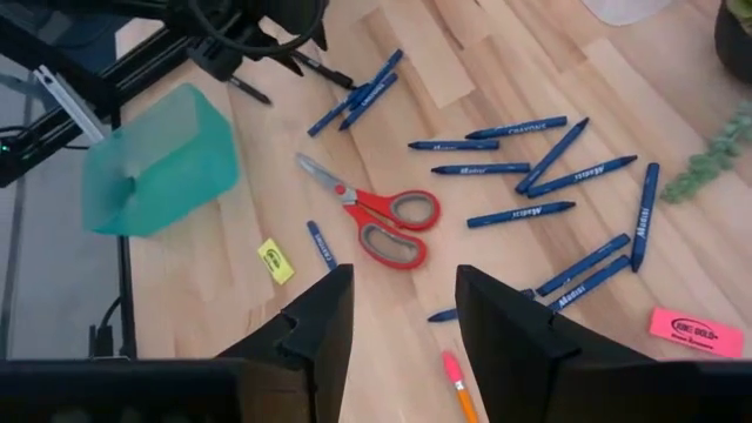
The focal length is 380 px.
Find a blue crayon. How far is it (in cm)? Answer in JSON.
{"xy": [578, 128], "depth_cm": 32.4}
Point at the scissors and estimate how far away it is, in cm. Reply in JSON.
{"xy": [393, 247], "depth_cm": 35.7}
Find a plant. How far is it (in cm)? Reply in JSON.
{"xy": [711, 162], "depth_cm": 27.9}
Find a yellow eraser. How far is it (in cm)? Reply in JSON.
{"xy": [277, 264], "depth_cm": 39.4}
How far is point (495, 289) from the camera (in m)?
0.087
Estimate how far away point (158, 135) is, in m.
0.493
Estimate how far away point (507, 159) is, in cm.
34.4
